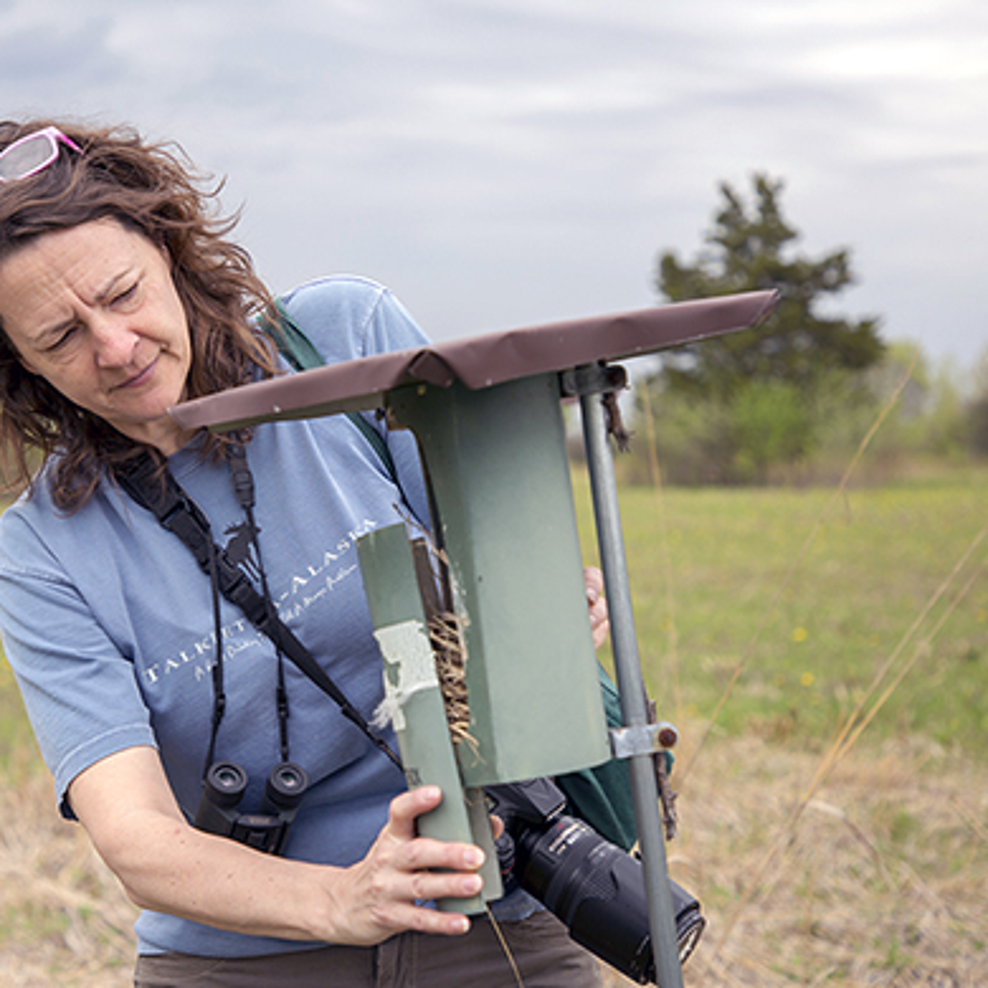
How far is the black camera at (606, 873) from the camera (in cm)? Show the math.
Edges: (487, 791), (689, 956)
True size ≈ 31.8 cm
Size in the image = sqrt((689 - 487)^2 + (956 - 791)^2) = 261 px
Focal length ≈ 1120 px
Depth = focal length * true size / size in the image = 1120 * 31.8 / 261 = 136.5 cm
